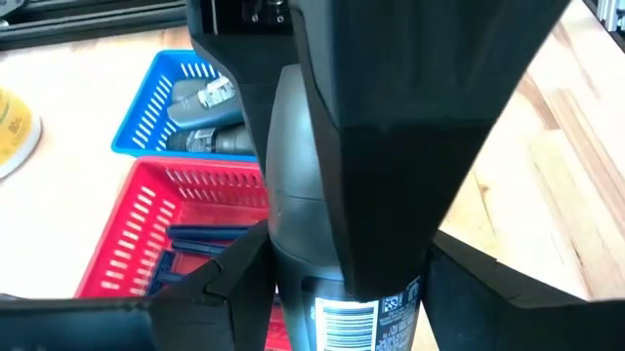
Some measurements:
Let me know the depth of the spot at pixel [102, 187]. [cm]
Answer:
31.2
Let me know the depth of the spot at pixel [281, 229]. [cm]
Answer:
8.1
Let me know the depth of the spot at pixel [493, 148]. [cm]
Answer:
29.4
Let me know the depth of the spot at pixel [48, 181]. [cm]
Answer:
32.0
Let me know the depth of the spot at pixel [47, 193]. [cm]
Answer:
31.4
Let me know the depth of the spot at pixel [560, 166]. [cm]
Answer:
28.1
